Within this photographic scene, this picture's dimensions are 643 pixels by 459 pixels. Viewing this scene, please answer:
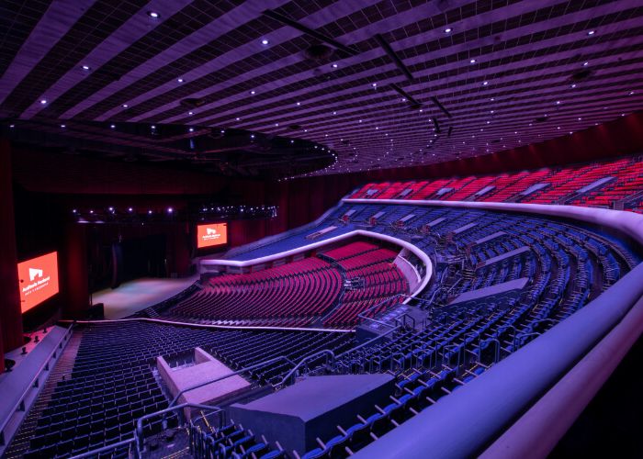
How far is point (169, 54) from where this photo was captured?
6.50 meters

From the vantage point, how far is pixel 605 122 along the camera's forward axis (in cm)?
1720

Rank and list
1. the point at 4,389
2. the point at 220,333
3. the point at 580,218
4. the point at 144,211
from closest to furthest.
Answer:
the point at 4,389 → the point at 580,218 → the point at 220,333 → the point at 144,211

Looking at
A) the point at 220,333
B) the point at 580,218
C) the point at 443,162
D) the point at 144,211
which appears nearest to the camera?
the point at 580,218

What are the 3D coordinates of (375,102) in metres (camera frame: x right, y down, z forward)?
(1.63, -3.85, 10.31)

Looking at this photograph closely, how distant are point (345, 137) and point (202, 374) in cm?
1146

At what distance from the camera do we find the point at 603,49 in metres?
7.29

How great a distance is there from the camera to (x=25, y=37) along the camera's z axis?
5.57m

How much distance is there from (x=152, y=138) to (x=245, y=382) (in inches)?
481

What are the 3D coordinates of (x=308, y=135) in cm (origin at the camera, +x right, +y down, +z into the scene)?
(-60, -426, 1539)

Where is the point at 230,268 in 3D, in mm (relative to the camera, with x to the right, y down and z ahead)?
(-7473, 3192, 27828)

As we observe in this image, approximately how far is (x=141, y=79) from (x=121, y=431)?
284 inches

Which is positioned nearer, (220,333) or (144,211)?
(220,333)

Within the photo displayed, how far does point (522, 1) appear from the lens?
5258 mm

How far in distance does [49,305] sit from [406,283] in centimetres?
1668

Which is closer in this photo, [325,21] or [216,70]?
[325,21]

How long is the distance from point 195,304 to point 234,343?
11.3 meters

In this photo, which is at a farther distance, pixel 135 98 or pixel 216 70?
pixel 135 98

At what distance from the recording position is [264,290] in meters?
22.2

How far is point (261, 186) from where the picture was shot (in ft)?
108

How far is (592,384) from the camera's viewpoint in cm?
84

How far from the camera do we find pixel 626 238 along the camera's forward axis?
26.6ft

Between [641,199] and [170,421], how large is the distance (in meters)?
14.4
